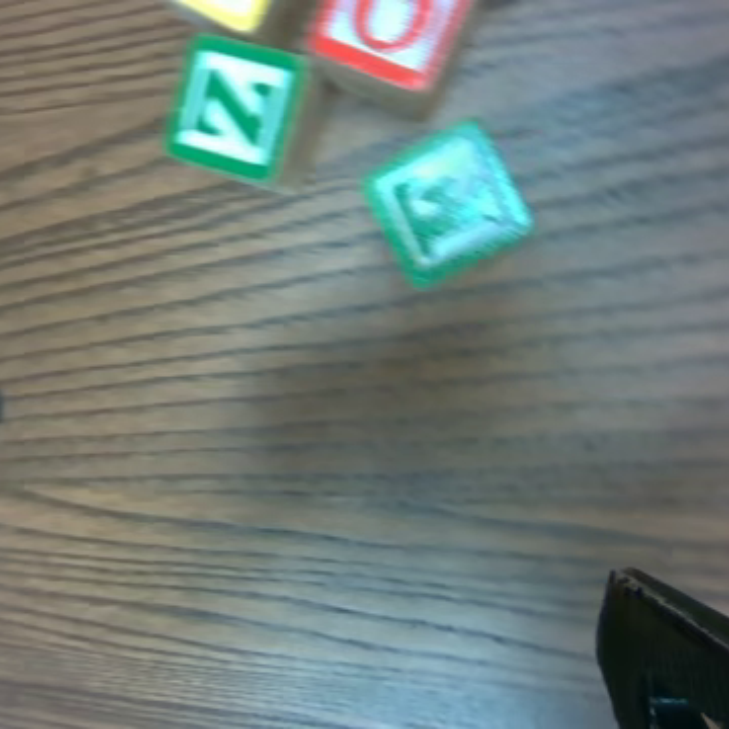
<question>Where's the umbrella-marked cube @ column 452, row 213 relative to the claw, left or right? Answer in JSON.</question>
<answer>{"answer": "right"}</answer>
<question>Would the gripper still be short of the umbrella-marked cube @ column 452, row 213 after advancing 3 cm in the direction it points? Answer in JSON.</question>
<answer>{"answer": true}</answer>
